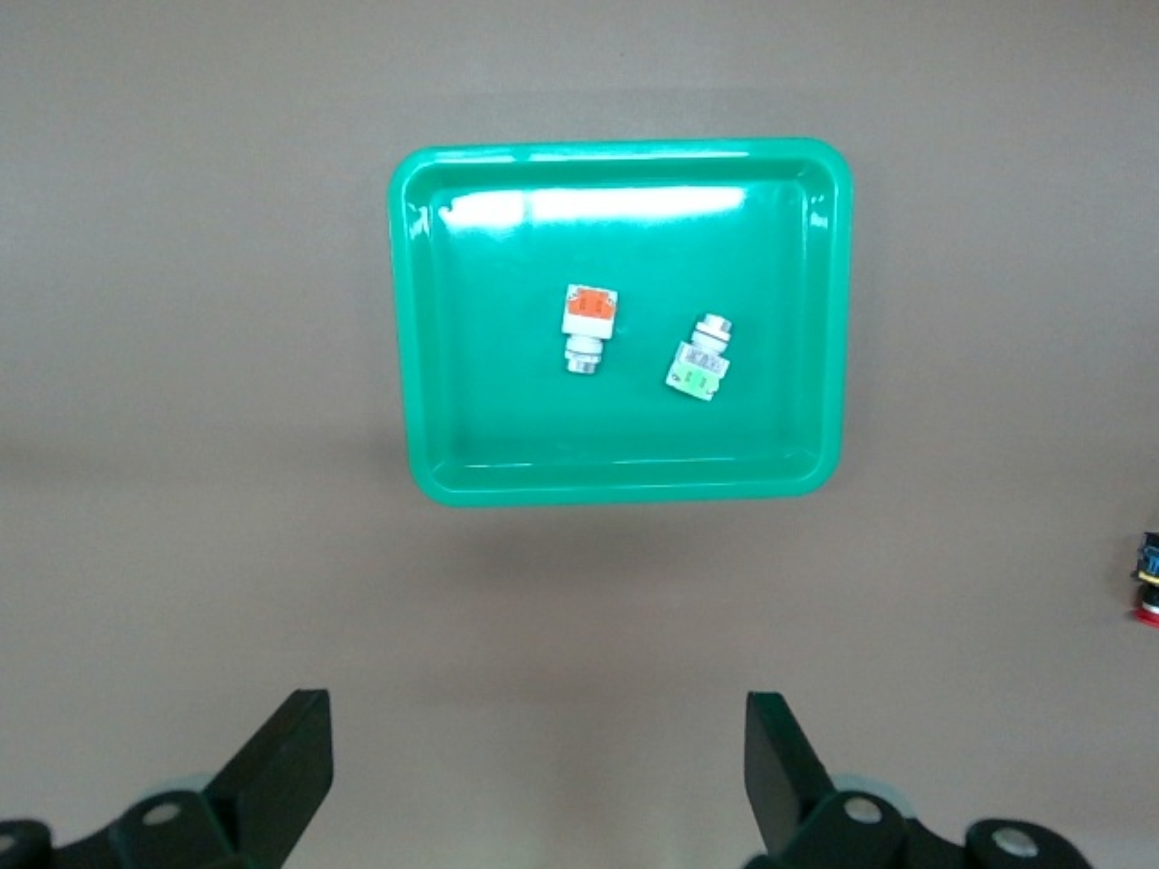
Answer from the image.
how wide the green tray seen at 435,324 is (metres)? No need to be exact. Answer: Approx. 0.33 m.
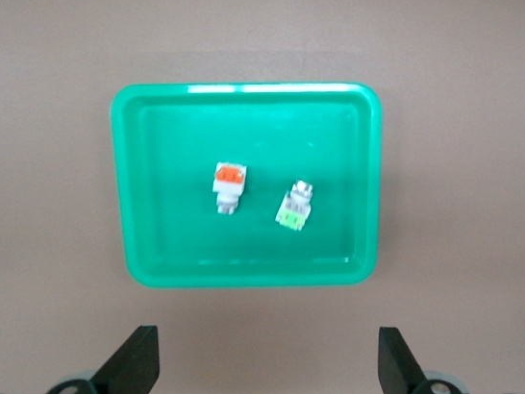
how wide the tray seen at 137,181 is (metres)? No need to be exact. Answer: Approx. 0.33 m.
